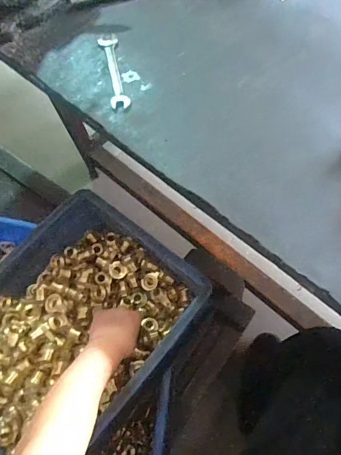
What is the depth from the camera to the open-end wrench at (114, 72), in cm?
54.8
